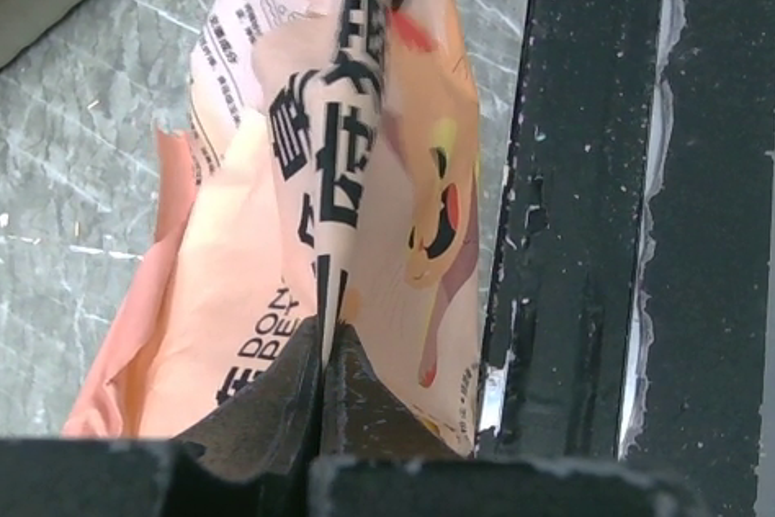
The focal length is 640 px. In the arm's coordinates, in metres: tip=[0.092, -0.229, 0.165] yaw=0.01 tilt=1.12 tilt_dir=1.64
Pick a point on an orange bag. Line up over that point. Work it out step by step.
Orange bag: pixel (247, 274)
Going straight down, the gripper lands at: (387, 375)
Error right in the picture ~ -0.028 m
Error up in the picture ~ 0.020 m
Picture right, in the arm's axes = (cos(yaw), sin(yaw)) = (cos(0.01), sin(0.01)) = (1.000, 0.010)
Picture up, in the arm's axes = (-sin(yaw), cos(yaw)) = (-0.010, 1.000)
Move = error right * picture right + error up * picture up = -0.028 * (1.000, 0.010) + 0.020 * (-0.010, 1.000) = (-0.028, 0.020) m
Target = tip + move = (0.092, -0.229) + (-0.028, 0.020) = (0.064, -0.209) m
Length of the move = sqrt((-0.028)**2 + 0.020**2) = 0.034 m
Lined up to begin with (within 0.02 m)? 0.034 >= 0.02, so no
